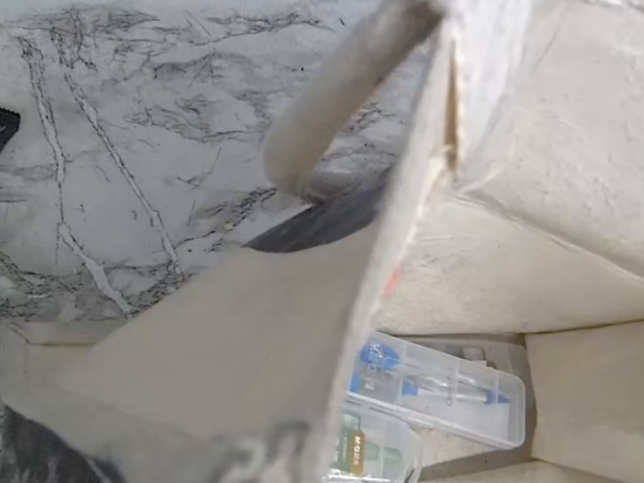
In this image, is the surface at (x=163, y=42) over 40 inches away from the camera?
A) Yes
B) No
B
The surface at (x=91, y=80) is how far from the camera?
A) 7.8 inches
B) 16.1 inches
B
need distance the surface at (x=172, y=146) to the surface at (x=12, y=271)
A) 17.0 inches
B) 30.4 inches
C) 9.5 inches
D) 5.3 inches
D
